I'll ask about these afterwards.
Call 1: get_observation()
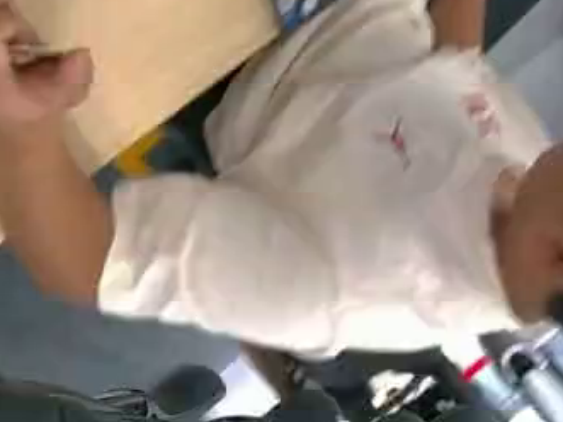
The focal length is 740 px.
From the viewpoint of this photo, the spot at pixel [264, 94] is 83 cm away.
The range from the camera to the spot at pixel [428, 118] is 82 cm.
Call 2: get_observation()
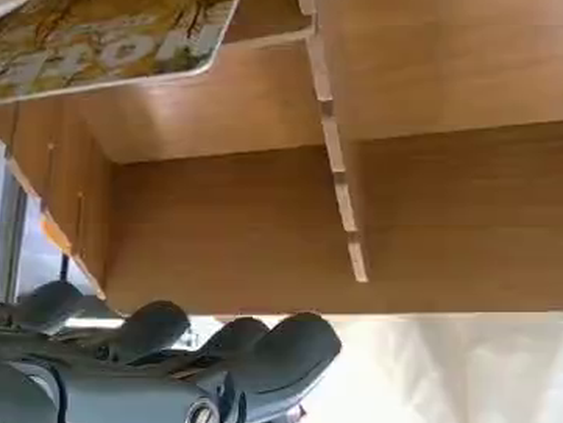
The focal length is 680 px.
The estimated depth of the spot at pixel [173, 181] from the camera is 26 cm.
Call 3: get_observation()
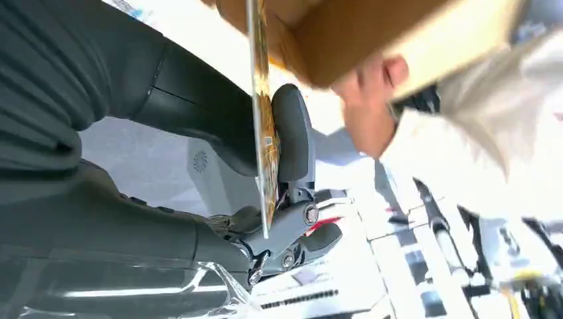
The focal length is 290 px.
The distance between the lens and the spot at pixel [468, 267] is 169 cm.
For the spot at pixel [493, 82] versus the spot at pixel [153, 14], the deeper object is the spot at pixel [493, 82].
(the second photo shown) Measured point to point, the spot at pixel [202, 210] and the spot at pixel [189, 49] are 15 cm apart.
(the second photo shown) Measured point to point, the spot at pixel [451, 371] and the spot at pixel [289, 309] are 51 cm apart.
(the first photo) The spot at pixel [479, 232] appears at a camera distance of 77 cm.
